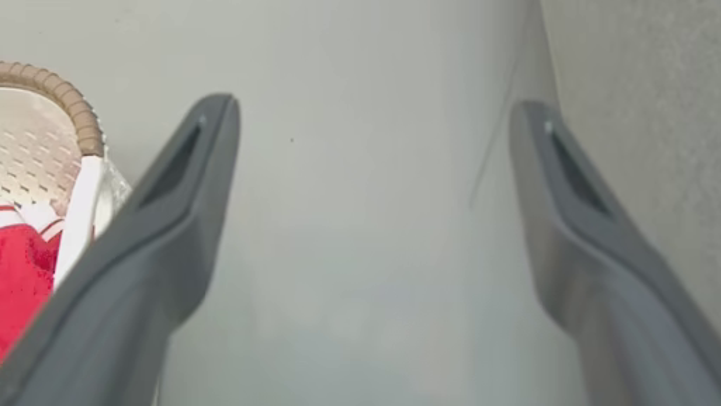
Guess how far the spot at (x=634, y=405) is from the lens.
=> 6.6 cm
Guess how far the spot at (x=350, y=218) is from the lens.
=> 44.2 cm
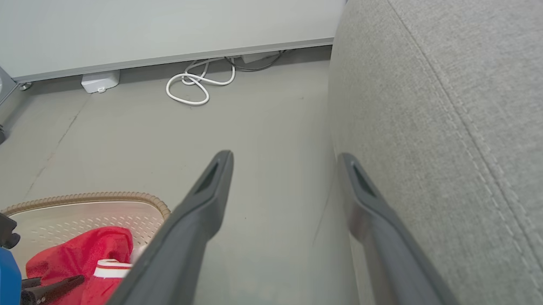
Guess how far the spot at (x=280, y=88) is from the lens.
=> 68.0 cm
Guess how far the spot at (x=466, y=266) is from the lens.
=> 11.5 cm
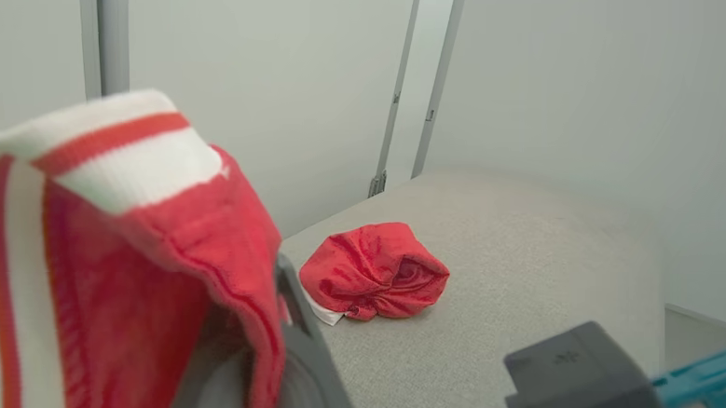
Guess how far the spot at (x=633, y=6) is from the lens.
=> 127.4 cm
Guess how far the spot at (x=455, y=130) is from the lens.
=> 151.2 cm
